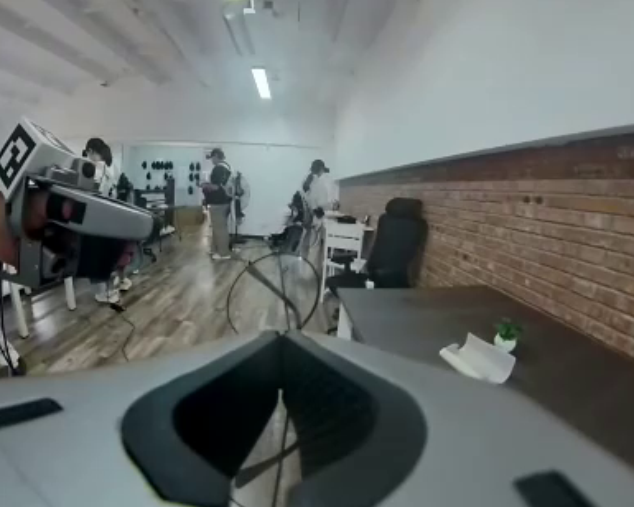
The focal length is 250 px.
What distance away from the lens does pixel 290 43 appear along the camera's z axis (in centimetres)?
257.8

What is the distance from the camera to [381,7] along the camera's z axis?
70.44 inches

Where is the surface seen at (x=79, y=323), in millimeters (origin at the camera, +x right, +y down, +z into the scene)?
(-1936, 678, 1532)

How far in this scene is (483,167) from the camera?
1.224 meters

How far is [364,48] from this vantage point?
103.01 inches

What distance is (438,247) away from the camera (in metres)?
1.715

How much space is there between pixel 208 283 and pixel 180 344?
4.096 feet

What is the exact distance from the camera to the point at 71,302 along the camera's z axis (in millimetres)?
1647

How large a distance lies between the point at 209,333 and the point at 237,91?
15.356 feet

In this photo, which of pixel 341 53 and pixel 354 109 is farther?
pixel 354 109

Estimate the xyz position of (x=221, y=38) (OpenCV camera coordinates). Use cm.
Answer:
(-134.5, -315.5, 264.4)

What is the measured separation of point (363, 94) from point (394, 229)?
211.7 centimetres

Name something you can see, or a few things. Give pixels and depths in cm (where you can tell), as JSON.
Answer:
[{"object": "case", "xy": [476, 359], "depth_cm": 60.1}, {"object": "round lens", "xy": [275, 293]}]

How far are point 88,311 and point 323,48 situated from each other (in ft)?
13.690

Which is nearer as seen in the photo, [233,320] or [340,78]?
[233,320]

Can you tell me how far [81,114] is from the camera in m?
3.354

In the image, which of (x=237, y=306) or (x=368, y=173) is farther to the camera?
(x=368, y=173)

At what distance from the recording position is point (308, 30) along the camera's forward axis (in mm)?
2297
